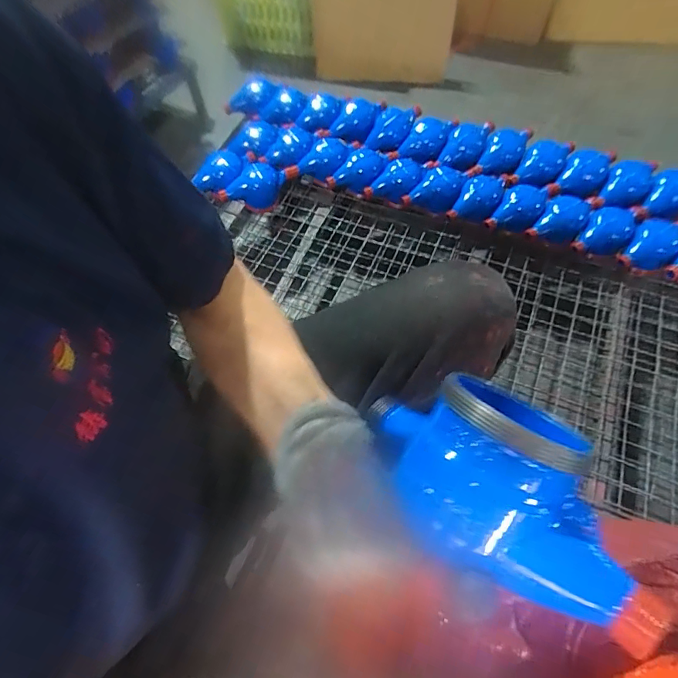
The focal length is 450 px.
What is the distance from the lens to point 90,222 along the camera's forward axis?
0.229 metres

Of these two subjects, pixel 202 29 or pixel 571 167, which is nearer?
pixel 571 167

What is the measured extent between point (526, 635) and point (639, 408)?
0.413 meters

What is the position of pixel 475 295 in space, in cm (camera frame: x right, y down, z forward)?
(12.3, -3.9, 40.6)

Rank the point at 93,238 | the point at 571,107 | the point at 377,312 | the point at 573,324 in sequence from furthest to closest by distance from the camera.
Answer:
the point at 571,107
the point at 573,324
the point at 377,312
the point at 93,238

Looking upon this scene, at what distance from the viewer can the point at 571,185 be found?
0.928 m

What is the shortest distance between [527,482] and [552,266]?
784mm

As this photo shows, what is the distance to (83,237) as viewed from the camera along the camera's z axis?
227mm

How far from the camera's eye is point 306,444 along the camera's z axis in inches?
12.15

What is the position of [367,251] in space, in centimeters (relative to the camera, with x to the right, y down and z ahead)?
(5.9, -18.2, 93.8)

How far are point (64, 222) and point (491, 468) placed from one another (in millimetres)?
228

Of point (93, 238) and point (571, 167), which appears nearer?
point (93, 238)

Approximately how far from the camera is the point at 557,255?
0.878 metres

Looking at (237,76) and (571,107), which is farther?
(237,76)

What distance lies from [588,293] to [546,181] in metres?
0.257

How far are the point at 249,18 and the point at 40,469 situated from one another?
1.721 metres

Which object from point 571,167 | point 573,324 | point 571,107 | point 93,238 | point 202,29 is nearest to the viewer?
point 93,238

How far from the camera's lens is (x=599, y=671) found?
1.503 ft

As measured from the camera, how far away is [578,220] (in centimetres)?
83.9

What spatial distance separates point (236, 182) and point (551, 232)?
64.1 centimetres

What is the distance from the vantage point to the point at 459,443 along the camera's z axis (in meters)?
0.208

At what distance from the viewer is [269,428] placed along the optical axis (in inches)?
13.53

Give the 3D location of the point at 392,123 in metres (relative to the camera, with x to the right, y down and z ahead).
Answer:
(0.120, -0.480, 1.006)
